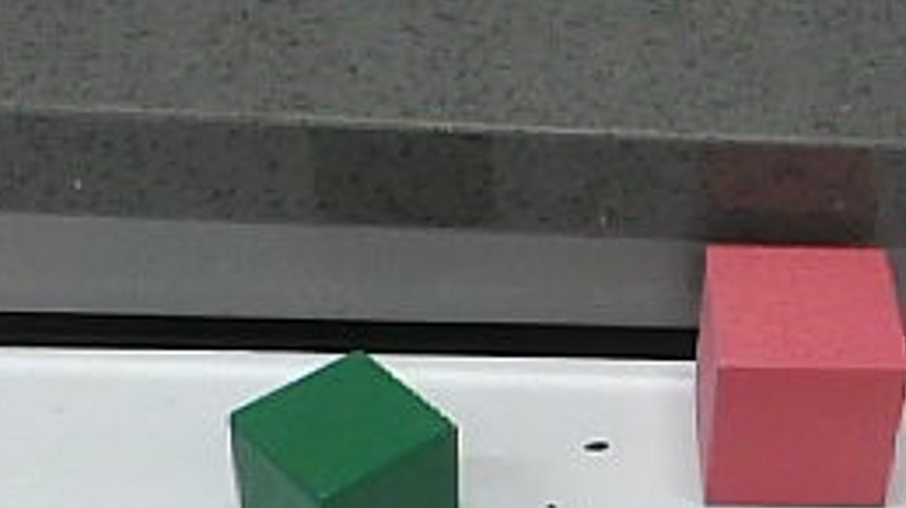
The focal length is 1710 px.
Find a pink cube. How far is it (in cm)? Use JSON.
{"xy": [806, 355], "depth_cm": 51.2}
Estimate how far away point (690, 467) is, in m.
0.56
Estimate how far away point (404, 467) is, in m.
0.49
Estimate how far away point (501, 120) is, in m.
0.54
